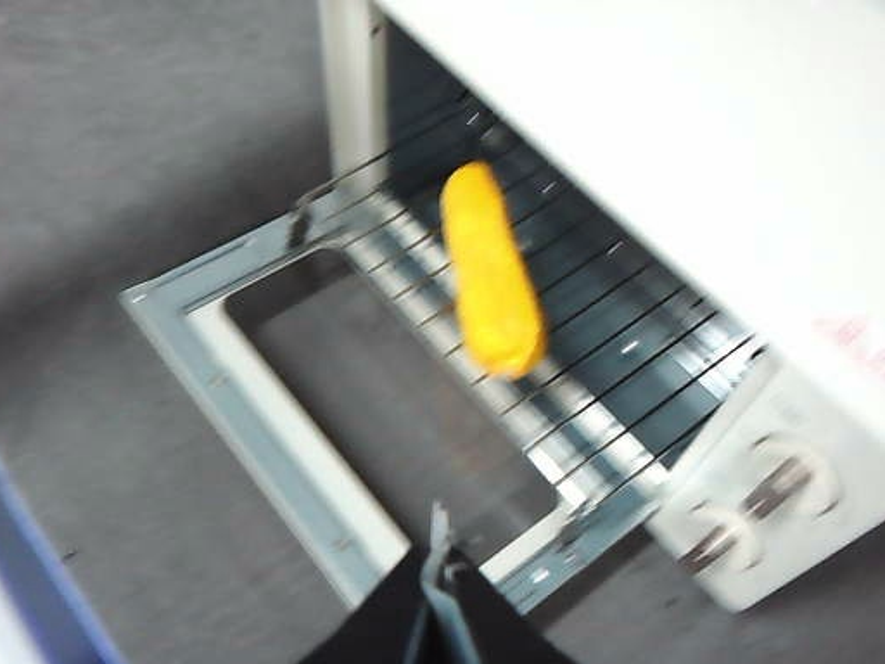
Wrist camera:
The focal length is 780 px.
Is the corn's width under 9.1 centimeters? yes
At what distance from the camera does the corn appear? 38.8 centimeters
